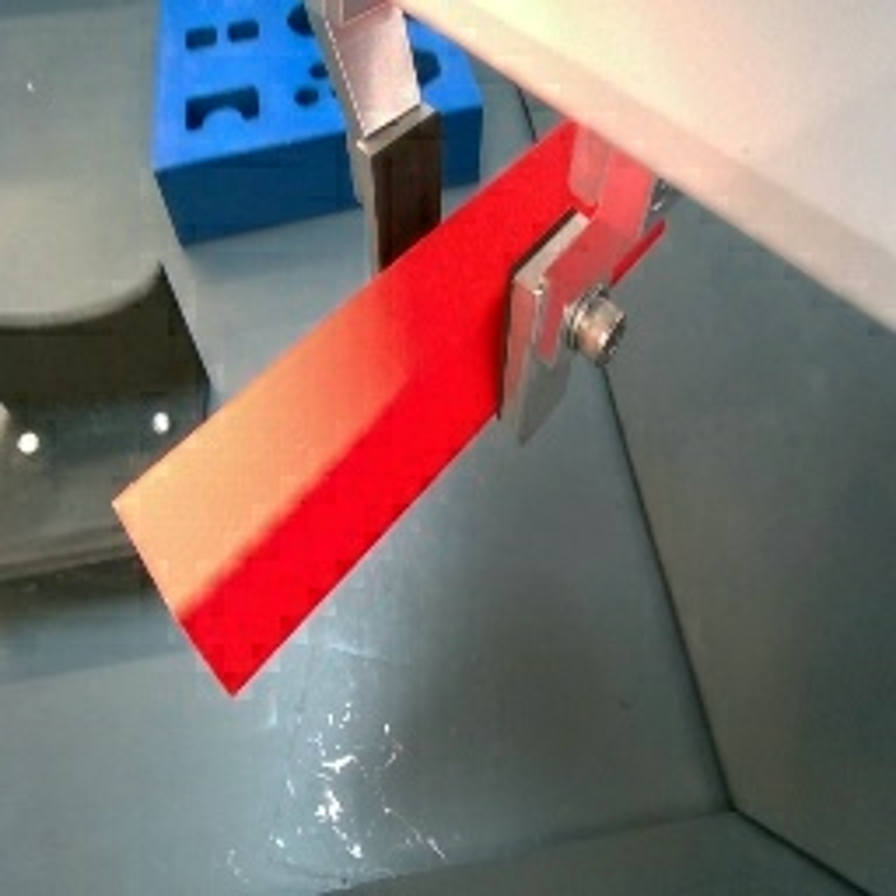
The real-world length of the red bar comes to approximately 115mm.
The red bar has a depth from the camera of 101mm.
